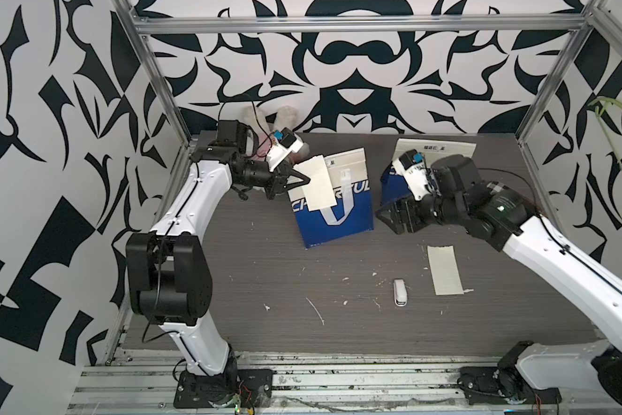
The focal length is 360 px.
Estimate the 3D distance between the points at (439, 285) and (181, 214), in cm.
65.5
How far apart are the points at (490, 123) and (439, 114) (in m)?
0.18
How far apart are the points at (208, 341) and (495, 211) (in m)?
0.50
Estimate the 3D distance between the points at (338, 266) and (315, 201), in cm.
20.5
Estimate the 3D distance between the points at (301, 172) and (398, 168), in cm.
23.5
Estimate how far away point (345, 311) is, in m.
0.86
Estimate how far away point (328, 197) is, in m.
0.84
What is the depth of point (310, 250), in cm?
95.7
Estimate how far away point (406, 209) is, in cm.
64.5
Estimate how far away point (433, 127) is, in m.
1.26
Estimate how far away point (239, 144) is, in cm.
73.9
